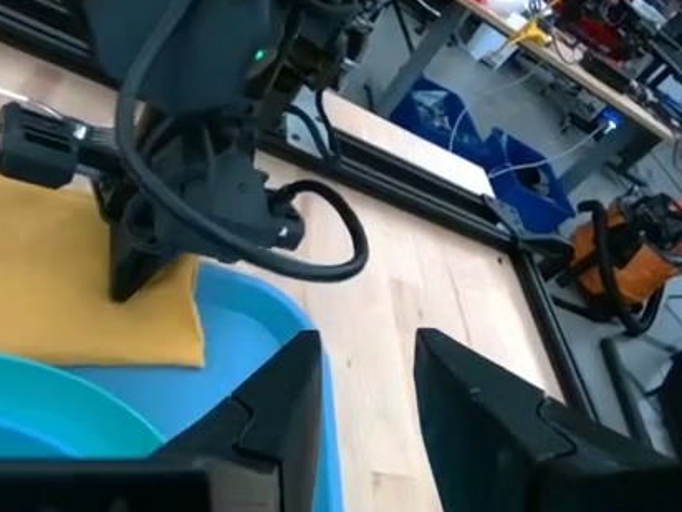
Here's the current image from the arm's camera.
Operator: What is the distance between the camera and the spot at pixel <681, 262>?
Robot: about 2452 mm
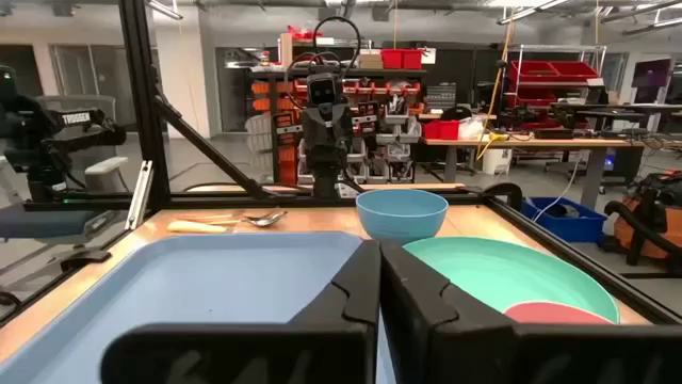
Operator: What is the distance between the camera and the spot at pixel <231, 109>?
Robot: about 5111 mm
